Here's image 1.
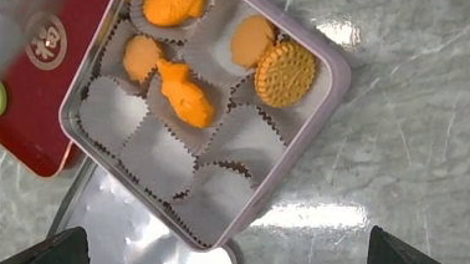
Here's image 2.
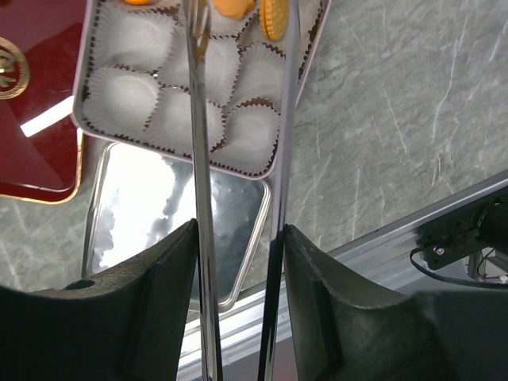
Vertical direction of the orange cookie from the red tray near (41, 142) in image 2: up
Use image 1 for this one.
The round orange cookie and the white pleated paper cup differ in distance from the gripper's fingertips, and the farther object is the white pleated paper cup.
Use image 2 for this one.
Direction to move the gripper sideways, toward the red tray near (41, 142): left.
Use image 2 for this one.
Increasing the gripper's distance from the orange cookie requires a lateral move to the left.
